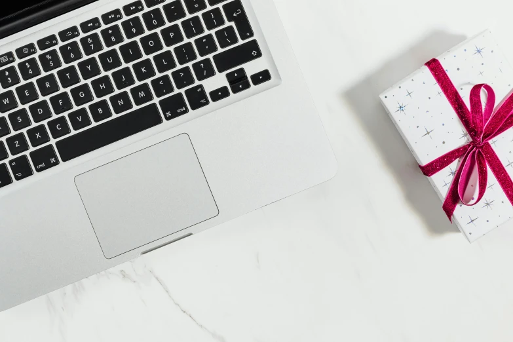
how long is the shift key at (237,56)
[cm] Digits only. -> 4.0
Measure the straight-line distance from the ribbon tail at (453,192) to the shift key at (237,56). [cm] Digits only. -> 23.5
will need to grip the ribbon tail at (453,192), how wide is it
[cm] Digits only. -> 1.1
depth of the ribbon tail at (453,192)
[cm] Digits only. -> 56.1
